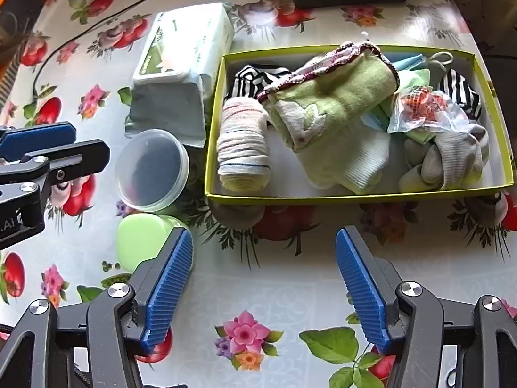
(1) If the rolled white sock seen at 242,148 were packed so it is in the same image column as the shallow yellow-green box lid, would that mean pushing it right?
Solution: yes
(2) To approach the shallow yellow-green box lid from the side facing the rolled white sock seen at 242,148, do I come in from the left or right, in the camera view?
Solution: left
